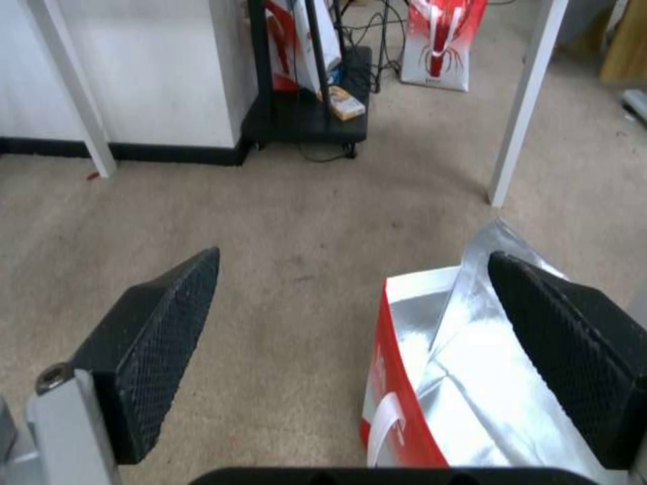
Question: How far apart are the surface at (19,256) and the surface at (344,207) in real space, point to point? Measure in m. A rough figure will do.
Answer: 0.86 m

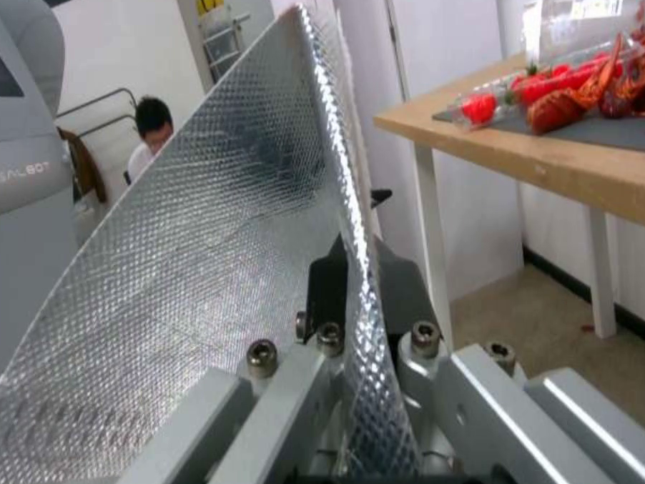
Question: How far apart are the surface at (566,284) and the surface at (175,348) in real space, point to point? Measure in m. A rough figure will do.
Answer: 1.51 m

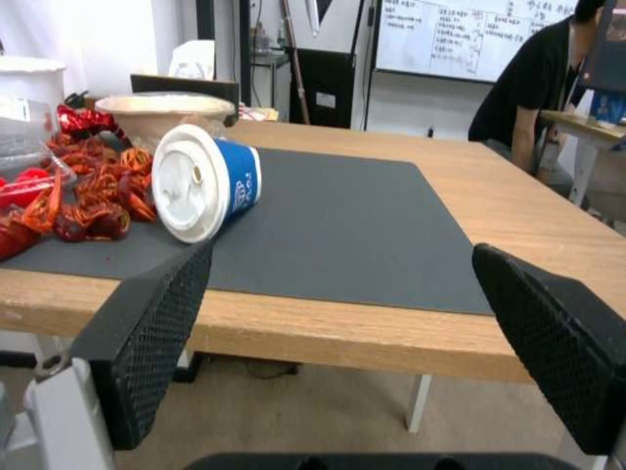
Question: How far apart are the surface at (402,254) and the surface at (224,232) in real space, point to point? Measure in m. A rough figure will do.
Answer: 0.19 m

